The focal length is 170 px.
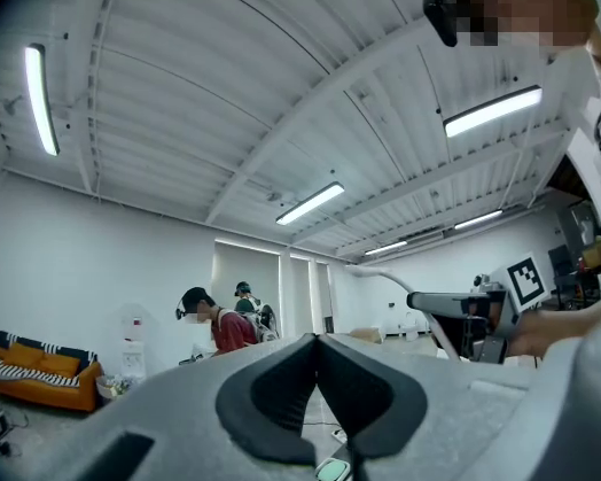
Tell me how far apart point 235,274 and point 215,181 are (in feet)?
5.74

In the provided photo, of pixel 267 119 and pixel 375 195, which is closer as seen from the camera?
pixel 267 119

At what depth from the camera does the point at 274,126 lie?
60.48 inches

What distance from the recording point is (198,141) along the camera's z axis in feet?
5.28

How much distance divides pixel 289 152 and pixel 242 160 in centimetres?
56.3

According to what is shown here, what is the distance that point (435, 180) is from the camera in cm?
203.8

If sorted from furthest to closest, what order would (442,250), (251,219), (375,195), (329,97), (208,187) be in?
1. (442,250)
2. (251,219)
3. (375,195)
4. (208,187)
5. (329,97)

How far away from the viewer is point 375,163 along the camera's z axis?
2.04m

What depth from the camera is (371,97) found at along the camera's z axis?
123.3cm

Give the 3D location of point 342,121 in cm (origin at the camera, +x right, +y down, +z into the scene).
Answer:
(39.3, -119.3, 150.7)

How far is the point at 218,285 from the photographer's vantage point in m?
2.87

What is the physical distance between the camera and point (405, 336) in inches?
167.00

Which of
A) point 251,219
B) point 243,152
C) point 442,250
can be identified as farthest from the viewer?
point 442,250

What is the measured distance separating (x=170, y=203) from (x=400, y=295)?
615.5 centimetres

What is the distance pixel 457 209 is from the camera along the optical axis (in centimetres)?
292.4

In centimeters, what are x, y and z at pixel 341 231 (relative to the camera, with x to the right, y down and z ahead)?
(95.0, -22.1, 396.8)

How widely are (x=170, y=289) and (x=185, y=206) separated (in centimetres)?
135.2

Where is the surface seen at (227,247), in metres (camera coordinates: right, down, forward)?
(-1.418, 0.125, 3.267)

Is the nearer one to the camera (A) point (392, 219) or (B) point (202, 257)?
(B) point (202, 257)

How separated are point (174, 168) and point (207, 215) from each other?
1.07 metres

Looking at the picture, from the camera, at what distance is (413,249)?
4.52 meters

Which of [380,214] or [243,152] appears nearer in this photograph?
[243,152]

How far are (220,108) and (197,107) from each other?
0.22 meters
